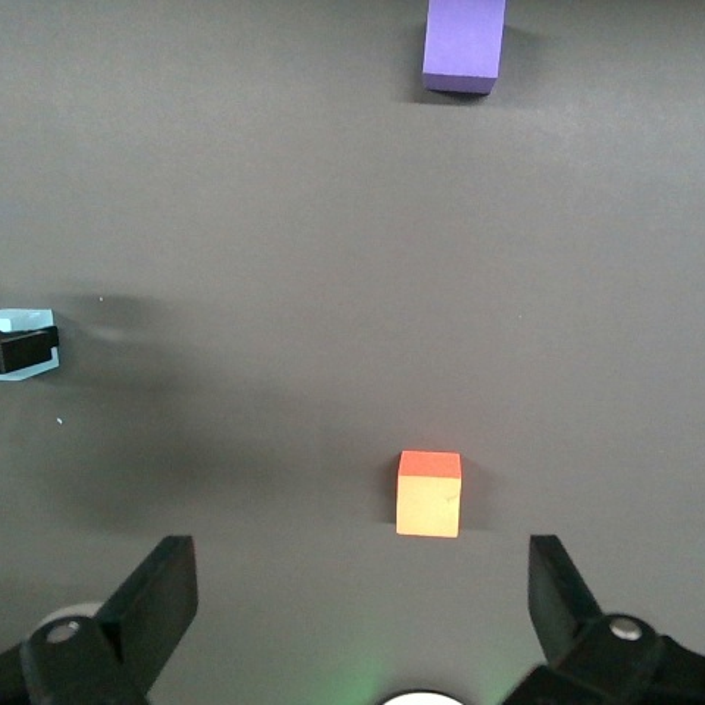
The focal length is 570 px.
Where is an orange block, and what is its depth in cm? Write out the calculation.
Location: (429, 495)
Opposite edges: (426, 537), (431, 452)
Span in pixels = sqrt((431 - 426)^2 + (537 - 452)^2) = 85 px
Physical span ≈ 8.5 cm
Depth = focal length * physical span / span in pixels = 570 * 8.5 / 85 = 57.0 cm
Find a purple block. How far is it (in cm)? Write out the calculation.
Location: (466, 41)
Opposite edges: (425, 42), (501, 48)
Span in pixels = sqrt((501 - 425)^2 + (48 - 42)^2) = 76 px
Physical span ≈ 6.2 cm
Depth = focal length * physical span / span in pixels = 570 * 6.2 / 76 = 46.5 cm
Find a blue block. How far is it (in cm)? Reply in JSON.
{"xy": [18, 319], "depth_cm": 55.9}
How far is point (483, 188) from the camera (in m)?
0.54
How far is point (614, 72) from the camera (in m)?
0.51
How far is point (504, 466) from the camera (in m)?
0.60
